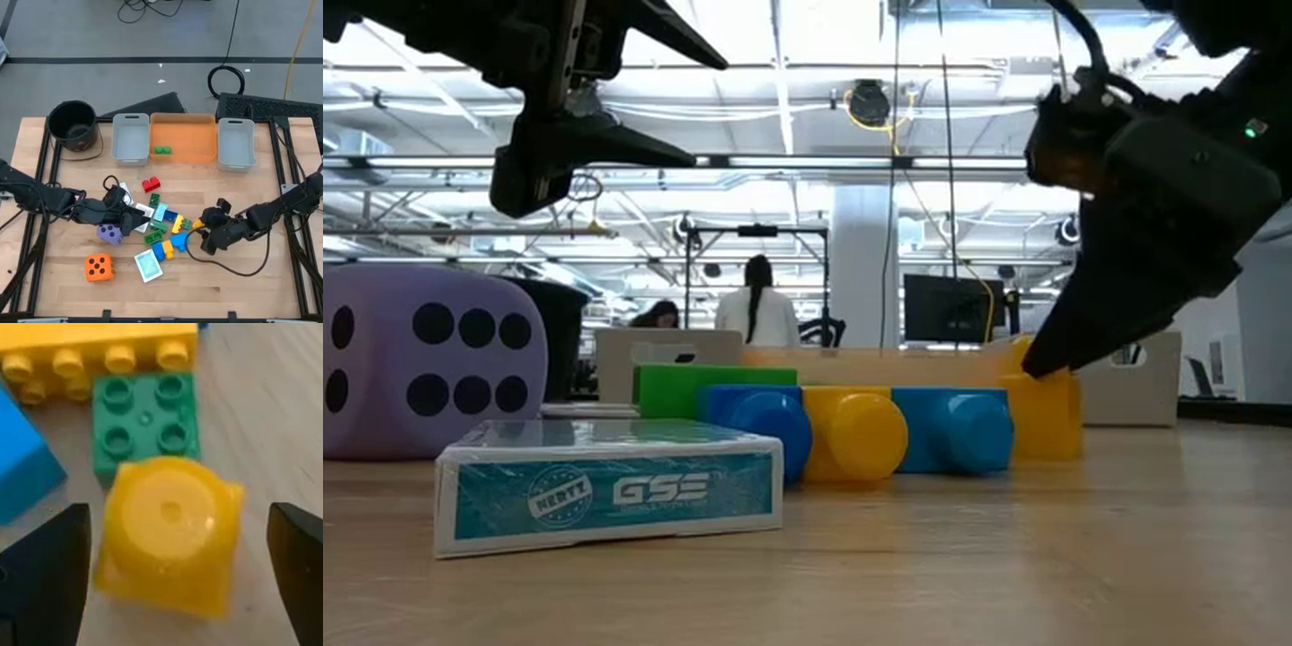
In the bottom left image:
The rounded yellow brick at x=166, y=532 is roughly 3.0 cm across.
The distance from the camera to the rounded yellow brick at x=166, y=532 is 9.3 cm.
